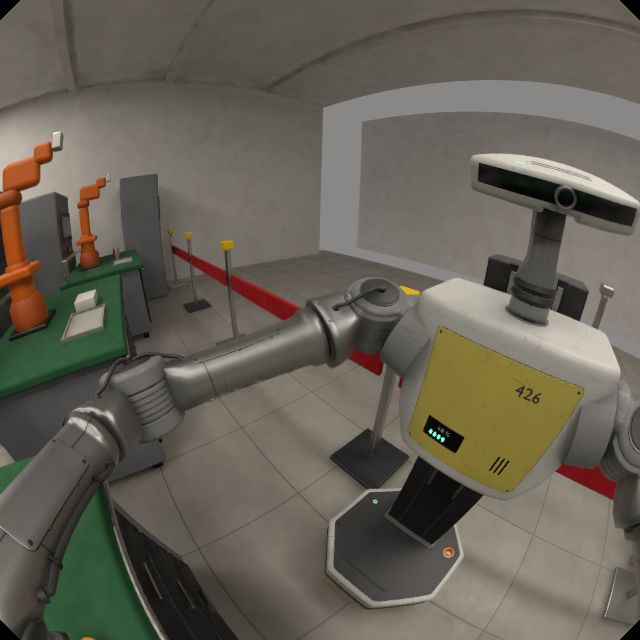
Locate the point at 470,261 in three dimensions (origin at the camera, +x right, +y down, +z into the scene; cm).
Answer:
(349.8, -136.0, 536.0)

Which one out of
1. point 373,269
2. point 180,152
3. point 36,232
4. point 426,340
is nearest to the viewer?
point 426,340

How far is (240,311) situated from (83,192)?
252.4 centimetres

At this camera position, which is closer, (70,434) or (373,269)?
(70,434)

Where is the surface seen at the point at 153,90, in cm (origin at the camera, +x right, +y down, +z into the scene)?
(-295.9, -407.9, 274.1)

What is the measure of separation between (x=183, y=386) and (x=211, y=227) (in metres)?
5.170

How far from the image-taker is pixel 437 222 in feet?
18.712

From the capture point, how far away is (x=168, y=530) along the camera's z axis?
849mm

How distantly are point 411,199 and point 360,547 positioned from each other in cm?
696.3

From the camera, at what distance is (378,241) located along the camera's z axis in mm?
7216

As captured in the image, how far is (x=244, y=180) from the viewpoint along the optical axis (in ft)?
15.570

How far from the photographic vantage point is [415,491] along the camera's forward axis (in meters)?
0.681

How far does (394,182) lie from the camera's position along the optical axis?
621.2 centimetres

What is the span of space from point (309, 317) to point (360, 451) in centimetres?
130.8

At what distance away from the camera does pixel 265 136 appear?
15.113 feet

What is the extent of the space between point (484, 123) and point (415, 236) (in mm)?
3455

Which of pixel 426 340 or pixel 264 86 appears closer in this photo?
pixel 426 340

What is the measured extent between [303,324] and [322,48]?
4.669 m

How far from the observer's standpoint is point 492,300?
0.326 metres

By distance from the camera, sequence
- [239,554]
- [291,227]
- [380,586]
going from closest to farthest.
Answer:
[380,586] < [239,554] < [291,227]

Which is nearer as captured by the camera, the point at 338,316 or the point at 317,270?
the point at 338,316

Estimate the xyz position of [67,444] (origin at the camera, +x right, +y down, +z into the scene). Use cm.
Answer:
(-22.1, 10.9, 13.6)

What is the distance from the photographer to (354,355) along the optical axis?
1227 mm
